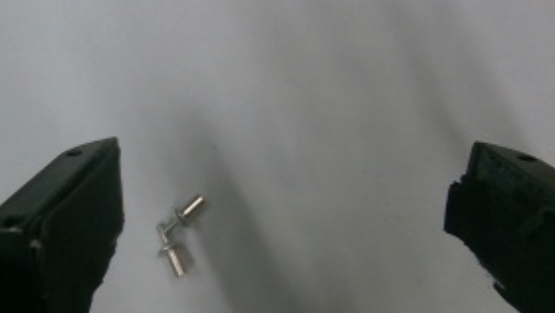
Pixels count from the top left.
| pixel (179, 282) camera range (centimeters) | 14.8 |
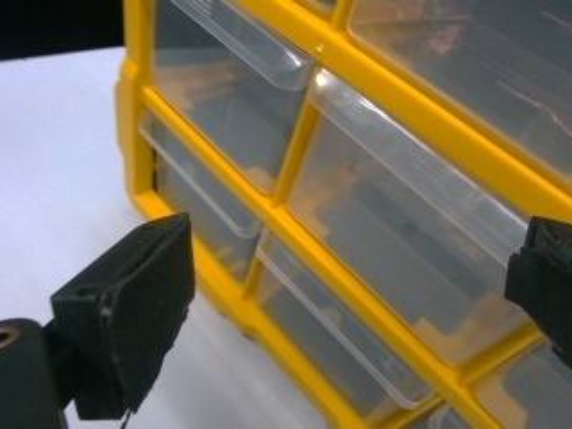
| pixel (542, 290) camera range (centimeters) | 7.9 |
